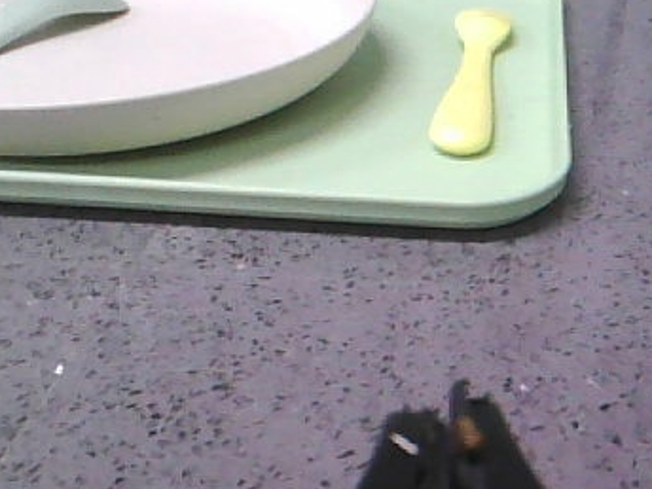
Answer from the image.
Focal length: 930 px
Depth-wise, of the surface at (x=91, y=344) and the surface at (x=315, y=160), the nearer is the surface at (x=91, y=344).
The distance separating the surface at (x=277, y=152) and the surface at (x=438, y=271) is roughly 93 mm.
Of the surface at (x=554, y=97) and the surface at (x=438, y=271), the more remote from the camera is the surface at (x=554, y=97).
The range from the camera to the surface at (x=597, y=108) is 363 mm.
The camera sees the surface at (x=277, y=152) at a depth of 337 mm.
